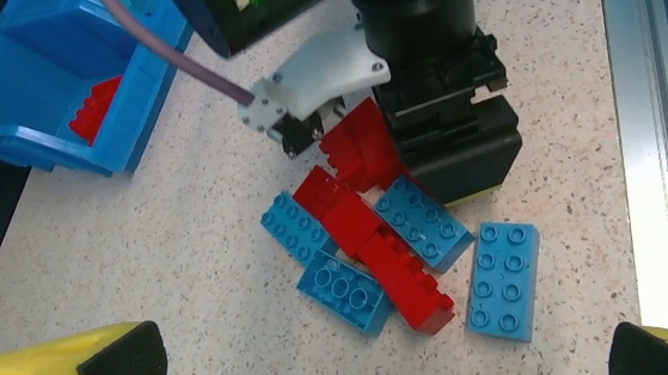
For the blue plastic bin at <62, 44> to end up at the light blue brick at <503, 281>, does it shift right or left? Right
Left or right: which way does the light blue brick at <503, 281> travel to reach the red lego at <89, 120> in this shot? Left
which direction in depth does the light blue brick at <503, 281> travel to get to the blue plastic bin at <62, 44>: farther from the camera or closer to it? Farther
